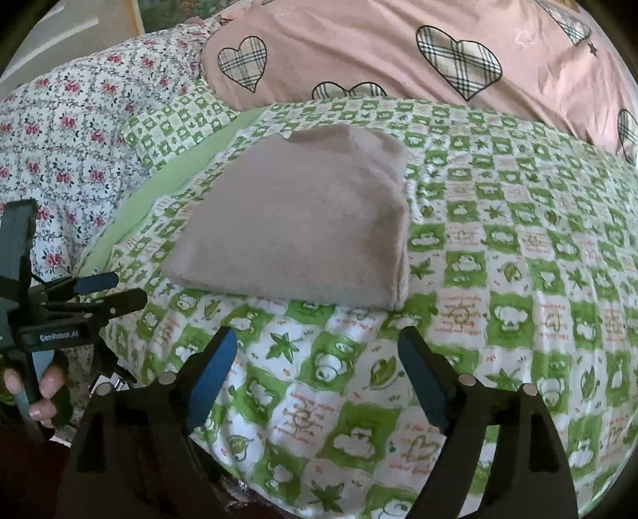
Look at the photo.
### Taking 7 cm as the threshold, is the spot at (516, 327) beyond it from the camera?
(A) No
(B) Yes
(B) Yes

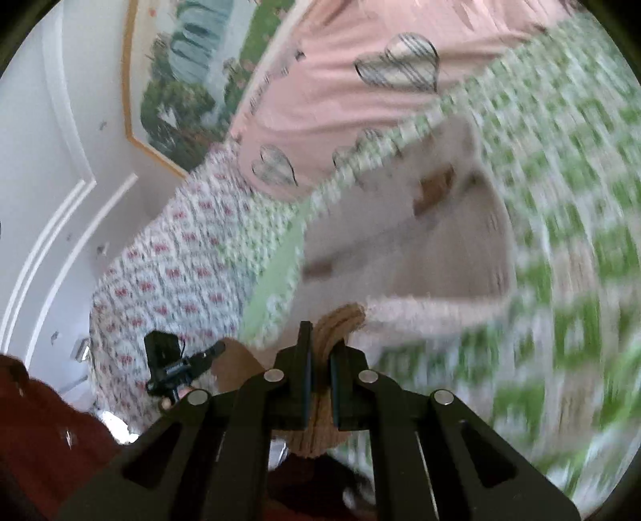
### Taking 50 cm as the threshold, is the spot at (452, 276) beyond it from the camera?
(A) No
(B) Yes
(A) No

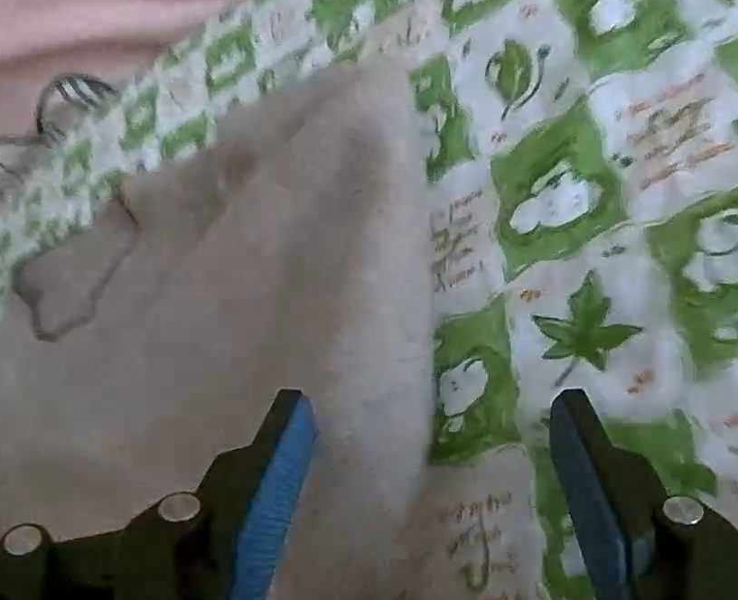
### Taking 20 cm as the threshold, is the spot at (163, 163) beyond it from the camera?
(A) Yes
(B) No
(A) Yes

